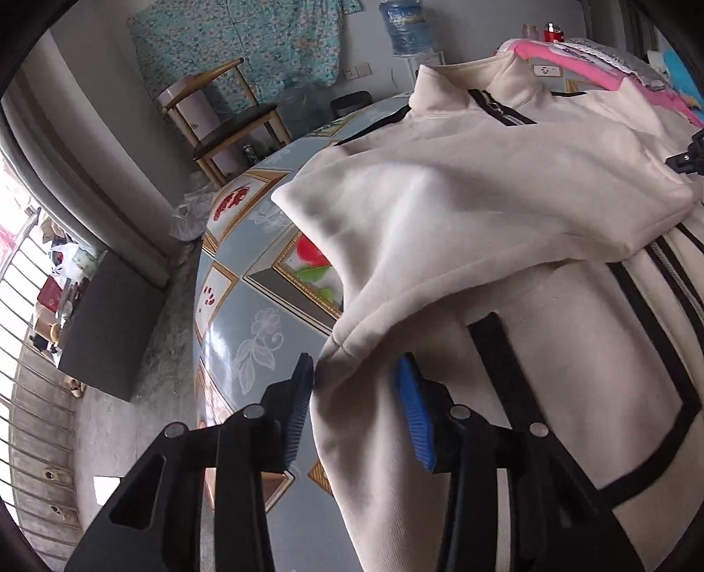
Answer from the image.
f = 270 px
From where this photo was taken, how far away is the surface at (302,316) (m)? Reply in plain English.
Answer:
About 0.173 m.
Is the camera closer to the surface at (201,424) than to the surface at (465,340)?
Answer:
Nope.
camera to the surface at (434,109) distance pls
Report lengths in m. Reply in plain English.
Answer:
0.251 m from the camera.
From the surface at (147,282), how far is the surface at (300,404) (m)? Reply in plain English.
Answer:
~1.325 m
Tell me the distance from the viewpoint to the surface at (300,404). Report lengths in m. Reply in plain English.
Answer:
Estimated at 0.093 m.
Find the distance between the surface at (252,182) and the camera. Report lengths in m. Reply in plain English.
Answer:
Around 0.321 m.
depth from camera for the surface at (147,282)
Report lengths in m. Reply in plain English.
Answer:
1.010 m, roughly.
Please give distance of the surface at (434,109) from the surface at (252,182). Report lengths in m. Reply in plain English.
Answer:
About 0.249 m.
